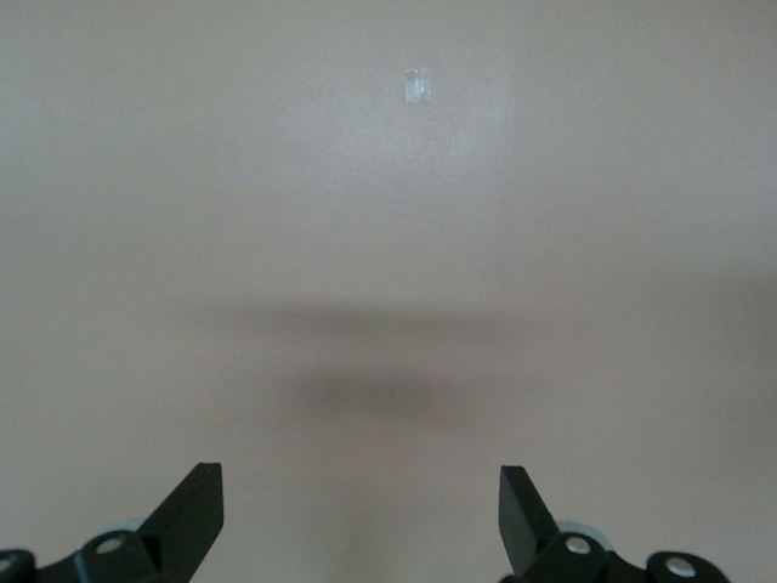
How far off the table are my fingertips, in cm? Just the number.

32.8

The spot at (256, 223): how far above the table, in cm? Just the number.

0.0

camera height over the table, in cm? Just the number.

47.7

